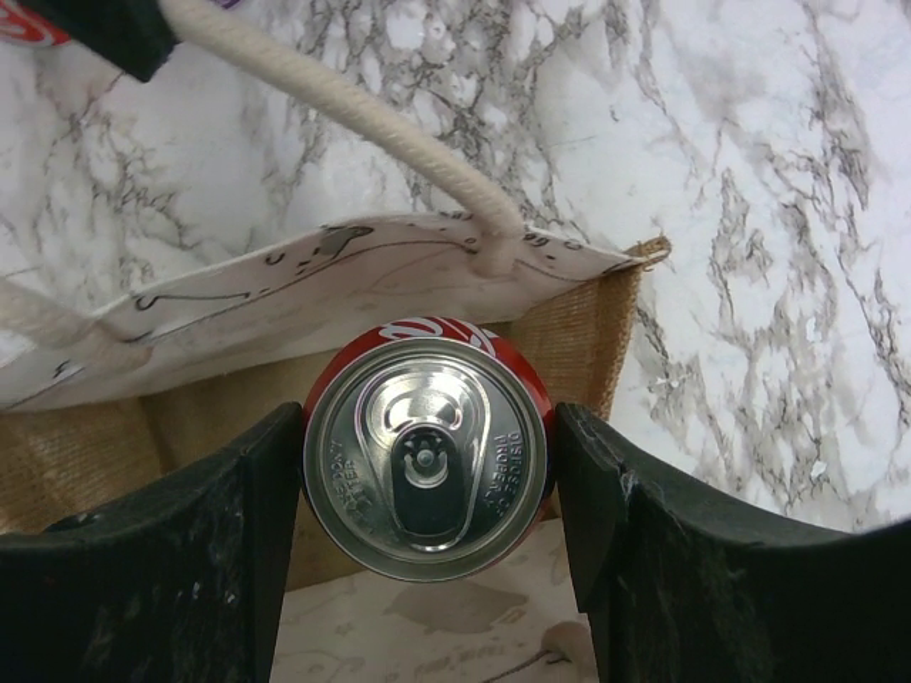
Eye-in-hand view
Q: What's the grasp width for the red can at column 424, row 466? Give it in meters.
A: 0.053 meters
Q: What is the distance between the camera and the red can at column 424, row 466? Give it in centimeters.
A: 12.2 centimeters
